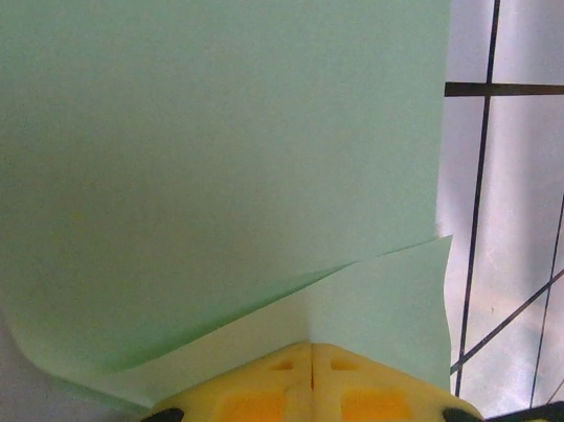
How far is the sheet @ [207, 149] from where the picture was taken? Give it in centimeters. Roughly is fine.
7
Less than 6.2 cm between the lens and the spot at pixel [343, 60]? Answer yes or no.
No
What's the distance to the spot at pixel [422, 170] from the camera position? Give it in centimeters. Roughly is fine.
11
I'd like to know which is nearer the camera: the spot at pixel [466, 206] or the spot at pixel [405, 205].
spot at pixel [405, 205]
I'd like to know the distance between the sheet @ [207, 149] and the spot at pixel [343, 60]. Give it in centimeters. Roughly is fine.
4
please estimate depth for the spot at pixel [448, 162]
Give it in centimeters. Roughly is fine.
12
